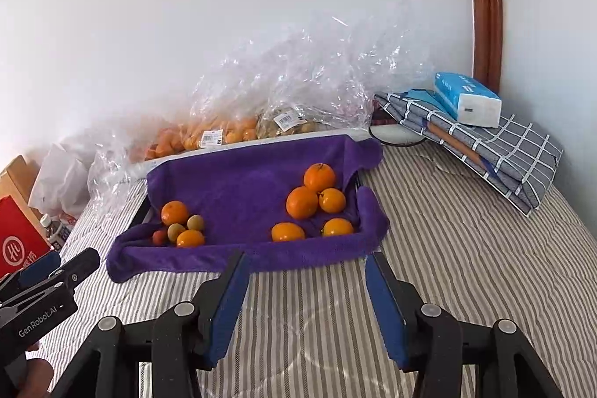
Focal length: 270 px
Operator: If someone named the wrong side of the blue tissue pack at 469,102 for the orange at 301,205 from the camera's view, which side would the error say: left or right?
Robot: right
Operator: Which half of the photo should I crop off to remove the blue tissue pack at 469,102, left or right?
Robot: right
